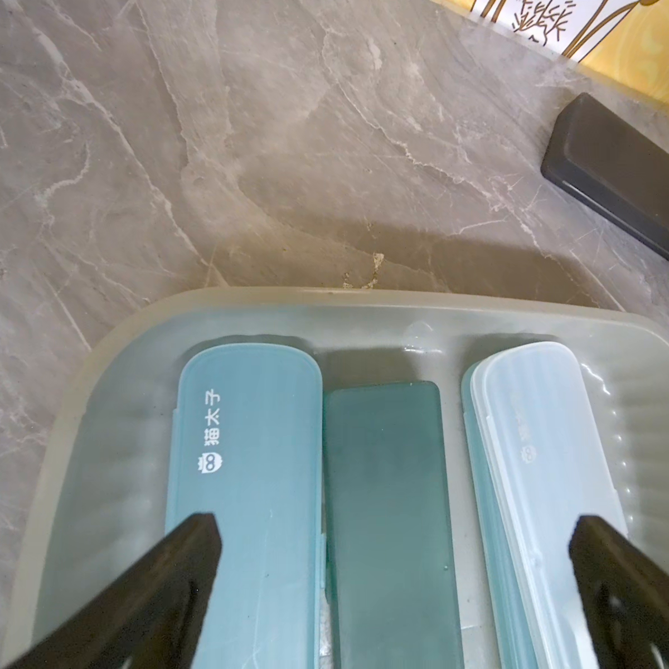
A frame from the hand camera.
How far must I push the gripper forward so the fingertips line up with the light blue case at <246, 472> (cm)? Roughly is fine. 8 centimeters.
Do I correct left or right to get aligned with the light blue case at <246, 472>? Left.
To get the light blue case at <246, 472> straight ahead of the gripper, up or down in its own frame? Down.
